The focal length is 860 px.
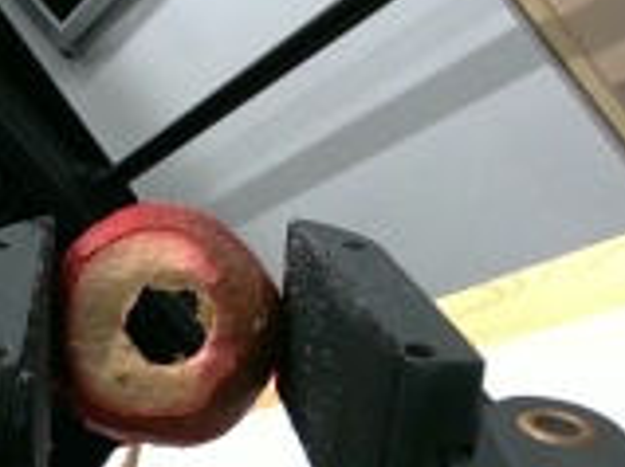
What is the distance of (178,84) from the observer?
5.681 ft

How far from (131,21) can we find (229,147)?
33.5 cm

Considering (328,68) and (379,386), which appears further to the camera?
(328,68)

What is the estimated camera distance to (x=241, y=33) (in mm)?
1637

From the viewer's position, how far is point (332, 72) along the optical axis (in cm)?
168.4

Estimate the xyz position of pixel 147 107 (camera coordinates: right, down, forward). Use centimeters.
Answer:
(-34.7, -26.6, 178.0)

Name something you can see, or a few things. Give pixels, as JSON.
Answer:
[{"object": "red fruit slice", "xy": [167, 323]}]

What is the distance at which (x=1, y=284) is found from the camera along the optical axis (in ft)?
0.286

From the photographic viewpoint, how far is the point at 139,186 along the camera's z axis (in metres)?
1.931

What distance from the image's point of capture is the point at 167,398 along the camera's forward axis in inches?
4.11

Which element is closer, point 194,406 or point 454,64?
point 194,406

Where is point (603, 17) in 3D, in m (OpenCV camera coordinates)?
(0.453, -0.349, 1.535)

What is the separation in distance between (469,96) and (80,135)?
0.706 m

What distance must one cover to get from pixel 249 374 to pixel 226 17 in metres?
1.589

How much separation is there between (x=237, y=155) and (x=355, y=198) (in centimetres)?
26.1

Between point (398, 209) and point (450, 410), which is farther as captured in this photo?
point (398, 209)

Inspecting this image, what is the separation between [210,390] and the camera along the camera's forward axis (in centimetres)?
10.5

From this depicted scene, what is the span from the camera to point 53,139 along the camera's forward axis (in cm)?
153.0
